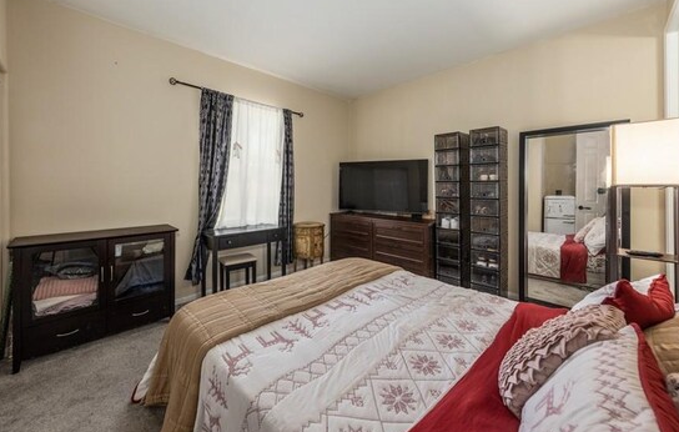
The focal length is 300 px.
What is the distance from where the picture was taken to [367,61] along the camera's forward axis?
3.43 metres

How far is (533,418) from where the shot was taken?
0.79 metres

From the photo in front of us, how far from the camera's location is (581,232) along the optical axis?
286 cm

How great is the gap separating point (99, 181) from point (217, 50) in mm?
1755

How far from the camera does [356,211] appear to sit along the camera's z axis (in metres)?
4.57

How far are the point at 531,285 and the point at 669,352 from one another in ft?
8.11

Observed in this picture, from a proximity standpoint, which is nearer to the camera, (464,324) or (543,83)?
(464,324)

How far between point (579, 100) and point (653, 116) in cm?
53

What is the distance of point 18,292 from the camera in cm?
196

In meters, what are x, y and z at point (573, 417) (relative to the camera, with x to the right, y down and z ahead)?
(0.49, 0.42, 0.67)

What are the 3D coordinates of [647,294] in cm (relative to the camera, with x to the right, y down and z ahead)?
(125, 31, 129)

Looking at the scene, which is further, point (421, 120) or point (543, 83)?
point (421, 120)

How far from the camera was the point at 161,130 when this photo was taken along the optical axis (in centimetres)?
289

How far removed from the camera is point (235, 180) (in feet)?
11.5

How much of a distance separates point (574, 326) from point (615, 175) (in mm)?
1383

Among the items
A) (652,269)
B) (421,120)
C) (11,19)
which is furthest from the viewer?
(421,120)

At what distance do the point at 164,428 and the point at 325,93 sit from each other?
13.9ft

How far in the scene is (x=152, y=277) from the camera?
8.58 feet

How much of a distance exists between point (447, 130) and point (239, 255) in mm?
2945

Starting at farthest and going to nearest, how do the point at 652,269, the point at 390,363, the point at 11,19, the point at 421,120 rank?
the point at 421,120
the point at 652,269
the point at 11,19
the point at 390,363

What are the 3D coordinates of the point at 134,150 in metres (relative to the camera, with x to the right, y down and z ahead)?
(-1.96, -0.63, 2.74)

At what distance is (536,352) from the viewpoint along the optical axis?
960mm

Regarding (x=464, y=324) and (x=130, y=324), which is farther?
(x=130, y=324)
